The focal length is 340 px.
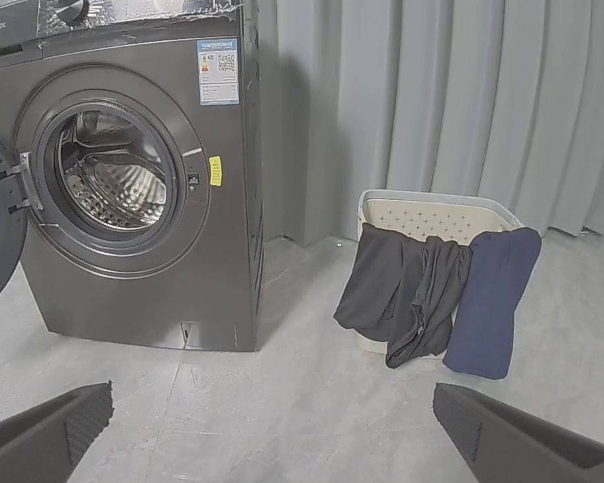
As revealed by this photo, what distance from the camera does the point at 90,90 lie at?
52.1 cm

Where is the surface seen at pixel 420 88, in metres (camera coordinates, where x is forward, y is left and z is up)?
(1.068, -0.406, 0.504)

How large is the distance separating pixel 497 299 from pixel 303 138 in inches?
29.89

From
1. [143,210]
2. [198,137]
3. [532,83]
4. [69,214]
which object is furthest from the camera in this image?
[532,83]

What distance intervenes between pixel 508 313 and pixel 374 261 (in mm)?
299

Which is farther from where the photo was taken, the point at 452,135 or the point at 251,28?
the point at 452,135

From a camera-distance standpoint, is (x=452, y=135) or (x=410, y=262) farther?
(x=452, y=135)

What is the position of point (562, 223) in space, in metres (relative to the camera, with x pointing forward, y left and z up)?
(1.409, -1.211, 0.062)

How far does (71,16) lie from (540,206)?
168.6cm

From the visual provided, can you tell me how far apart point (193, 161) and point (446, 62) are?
0.960m

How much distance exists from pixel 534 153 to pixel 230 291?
1.320 meters

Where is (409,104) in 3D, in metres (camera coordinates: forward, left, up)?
(1.115, -0.376, 0.464)

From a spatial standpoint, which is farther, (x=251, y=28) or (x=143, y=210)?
(x=143, y=210)

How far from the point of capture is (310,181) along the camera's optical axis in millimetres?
1186

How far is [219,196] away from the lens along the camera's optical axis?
627 millimetres

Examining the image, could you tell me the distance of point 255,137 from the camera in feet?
2.457

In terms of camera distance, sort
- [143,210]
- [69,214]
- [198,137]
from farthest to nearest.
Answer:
[143,210] → [69,214] → [198,137]

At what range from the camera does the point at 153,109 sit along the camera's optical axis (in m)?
0.547

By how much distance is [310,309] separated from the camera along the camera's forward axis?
1.013 meters

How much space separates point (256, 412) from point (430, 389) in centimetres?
39.9

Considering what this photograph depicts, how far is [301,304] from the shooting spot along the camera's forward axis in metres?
1.028

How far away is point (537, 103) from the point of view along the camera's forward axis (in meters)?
1.122

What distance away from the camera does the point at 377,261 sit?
69.1 cm
